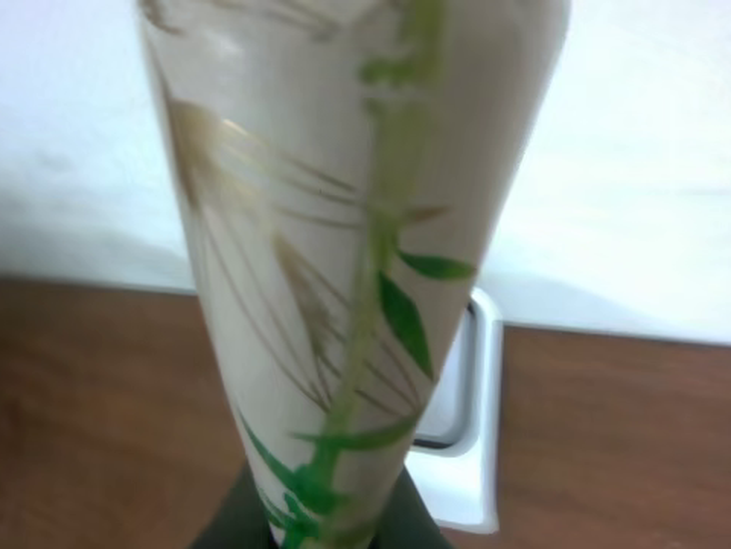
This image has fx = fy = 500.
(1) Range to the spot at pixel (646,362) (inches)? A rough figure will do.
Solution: 13
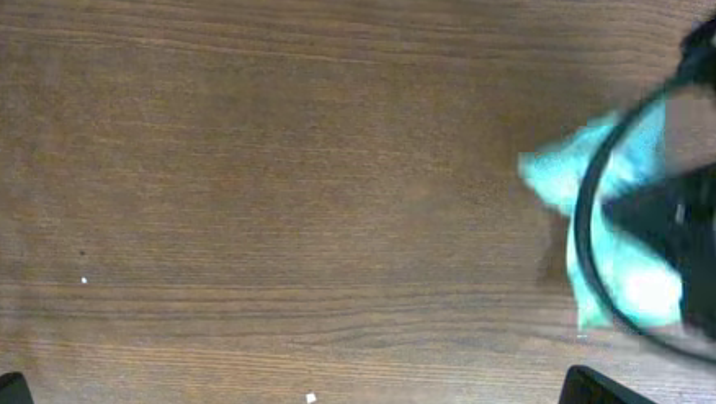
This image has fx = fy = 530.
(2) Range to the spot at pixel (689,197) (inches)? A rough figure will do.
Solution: 9
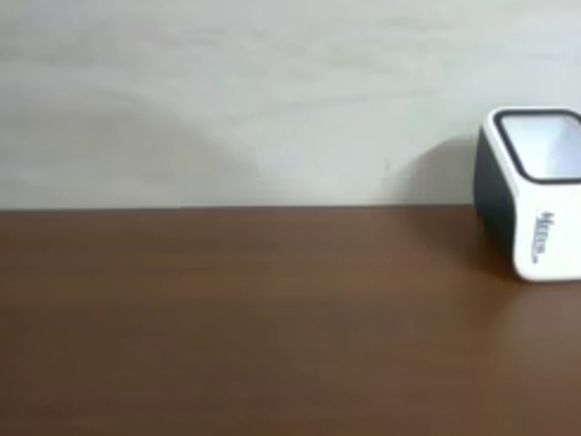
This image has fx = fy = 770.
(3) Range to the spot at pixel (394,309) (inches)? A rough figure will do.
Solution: 19
